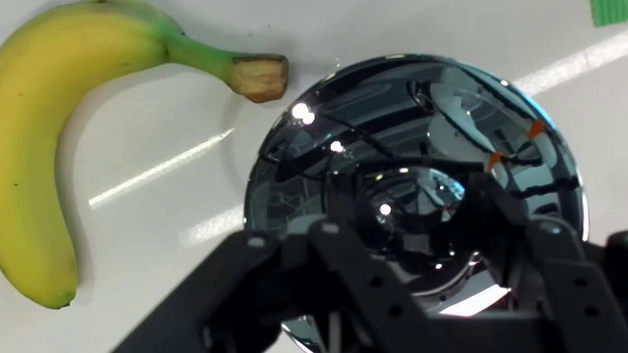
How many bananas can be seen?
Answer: There is one banana.
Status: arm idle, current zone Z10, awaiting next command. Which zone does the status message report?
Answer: Z10
Please identify which of point (477, 210) and point (336, 319) is nearest the camera.
Answer: Point (336, 319).
For this image, determine the depth of the point at (412, 214). Measure in m.
Answer: Around 0.176 meters.
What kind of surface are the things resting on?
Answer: A glossy white surface
Estimate the distance that separates the point at (412, 214) and point (477, 210). Measure in m.
Answer: Around 0.025 meters.
depth from camera for point (444, 188)
Measure in m.
Answer: Around 0.177 meters.
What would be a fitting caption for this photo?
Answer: A dark gripper reaches over a shiny, round metallic object beside a yellow banana.
